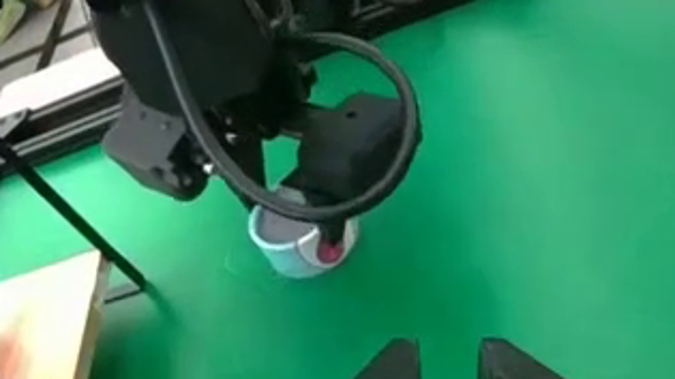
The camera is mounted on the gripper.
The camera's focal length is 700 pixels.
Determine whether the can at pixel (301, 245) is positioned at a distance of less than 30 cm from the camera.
nope
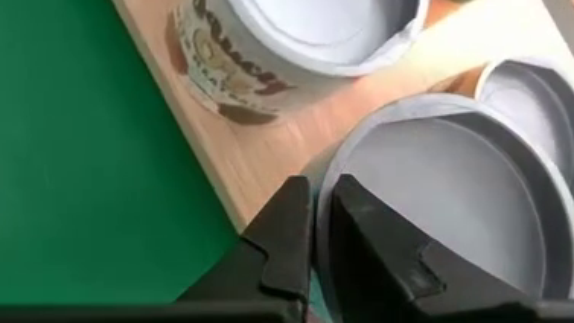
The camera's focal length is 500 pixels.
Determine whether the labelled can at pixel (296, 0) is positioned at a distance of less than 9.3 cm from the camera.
nope
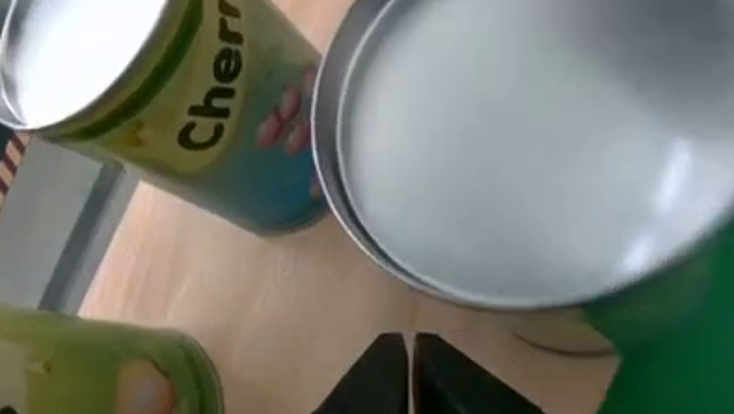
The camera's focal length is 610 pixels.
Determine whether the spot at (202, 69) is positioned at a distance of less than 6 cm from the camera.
nope
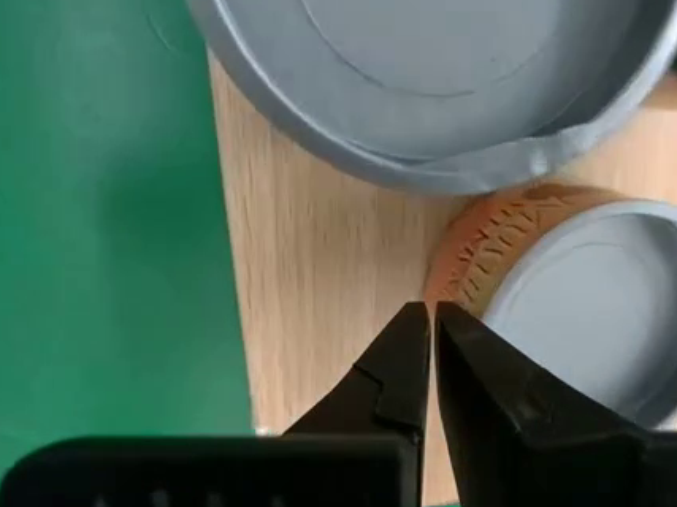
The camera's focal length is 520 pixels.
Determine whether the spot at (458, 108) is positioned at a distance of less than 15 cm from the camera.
yep
